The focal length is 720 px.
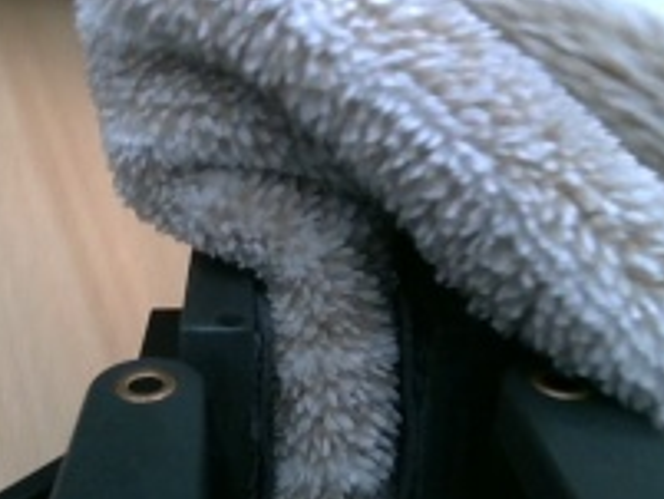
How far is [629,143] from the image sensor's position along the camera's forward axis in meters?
0.08

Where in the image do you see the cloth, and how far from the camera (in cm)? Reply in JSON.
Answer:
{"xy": [480, 120], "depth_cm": 6.9}

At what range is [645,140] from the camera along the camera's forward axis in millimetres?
79

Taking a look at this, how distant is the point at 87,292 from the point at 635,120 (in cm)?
11.6

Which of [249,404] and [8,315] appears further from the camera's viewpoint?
[8,315]

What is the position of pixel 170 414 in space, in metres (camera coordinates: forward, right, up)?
(0.064, -0.015, -0.015)

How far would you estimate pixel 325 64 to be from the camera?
0.07 metres

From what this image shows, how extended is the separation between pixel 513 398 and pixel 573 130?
0.085ft

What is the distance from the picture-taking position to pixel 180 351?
74mm

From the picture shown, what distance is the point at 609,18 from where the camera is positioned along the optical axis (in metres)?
0.08

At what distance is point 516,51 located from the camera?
7.8 cm

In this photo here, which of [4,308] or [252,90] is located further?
[4,308]

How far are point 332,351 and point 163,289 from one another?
8.8cm

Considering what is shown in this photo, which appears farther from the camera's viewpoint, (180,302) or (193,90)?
(180,302)

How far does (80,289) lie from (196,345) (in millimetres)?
90

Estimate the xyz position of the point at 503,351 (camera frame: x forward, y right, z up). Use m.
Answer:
(0.077, 0.017, -0.010)

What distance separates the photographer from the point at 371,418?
0.263ft

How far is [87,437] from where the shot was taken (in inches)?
2.39
